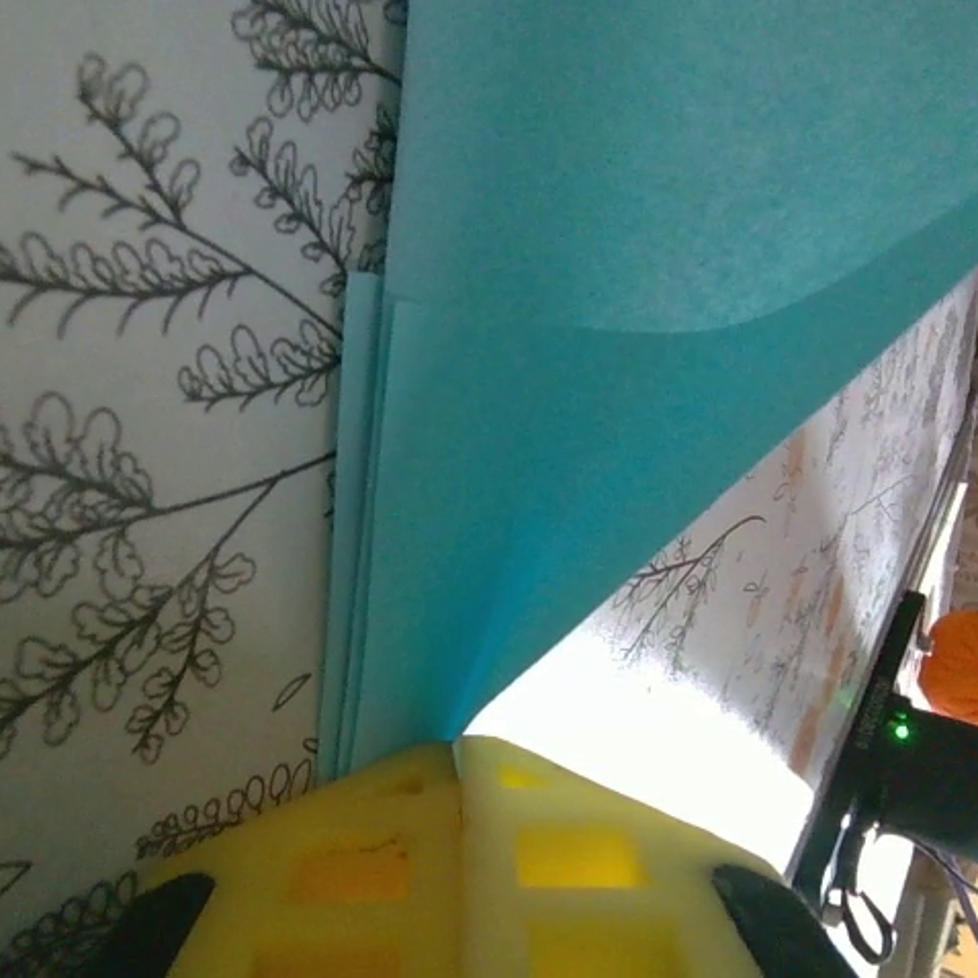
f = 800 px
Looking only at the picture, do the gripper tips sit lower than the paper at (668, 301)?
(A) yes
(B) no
(A)

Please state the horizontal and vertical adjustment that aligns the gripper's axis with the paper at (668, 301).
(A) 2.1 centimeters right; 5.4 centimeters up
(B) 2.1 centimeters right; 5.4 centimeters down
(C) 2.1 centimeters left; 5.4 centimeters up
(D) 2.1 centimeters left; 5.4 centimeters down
(A)

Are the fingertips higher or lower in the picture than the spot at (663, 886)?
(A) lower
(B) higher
(B)

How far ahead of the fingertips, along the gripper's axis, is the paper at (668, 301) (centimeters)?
1.1 centimeters.

